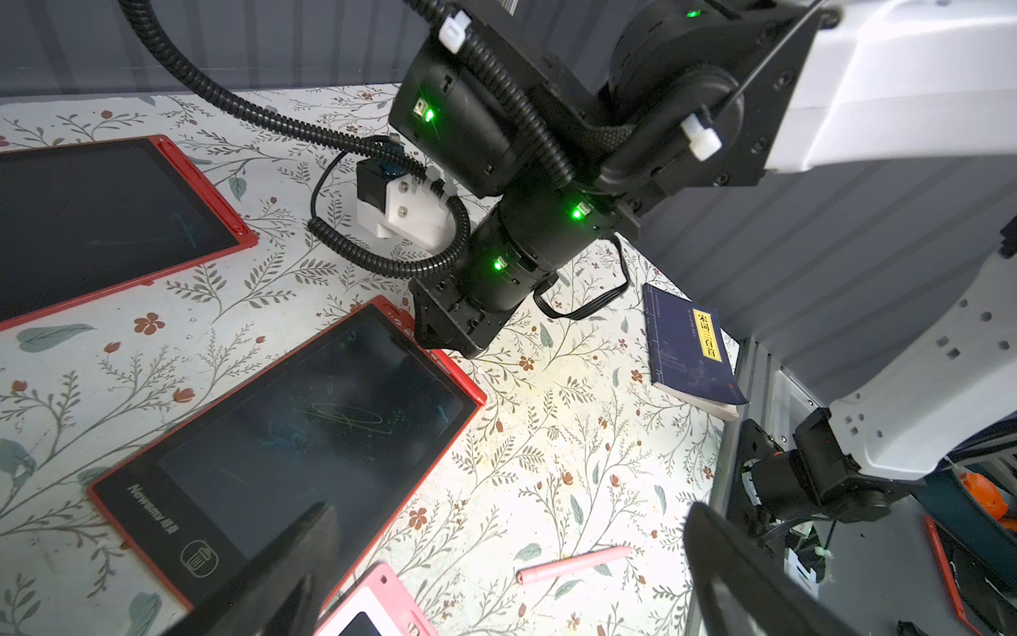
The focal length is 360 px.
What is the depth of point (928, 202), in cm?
46.4
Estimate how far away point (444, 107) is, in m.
0.15
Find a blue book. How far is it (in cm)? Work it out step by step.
Location: (690, 365)
Endpoints: (660, 289), (707, 411)
Apparent span = sqrt((707 - 660)^2 + (411 - 289)^2) = 131 px
Actual span: about 19.0 cm
Distance from the camera = focal length * actual span / apparent span = 360 * 19.0 / 131 = 52.2 cm
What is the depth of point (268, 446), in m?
0.25
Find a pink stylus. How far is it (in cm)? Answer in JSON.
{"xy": [591, 559], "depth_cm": 30.5}
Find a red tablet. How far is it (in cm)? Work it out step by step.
Location: (337, 429)
Endpoints: (245, 382), (361, 558)
Apparent span = sqrt((361 - 245)^2 + (558 - 382)^2) = 211 px
Actual span: about 14.4 cm
Distance from the camera = focal length * actual span / apparent span = 360 * 14.4 / 211 = 24.6 cm
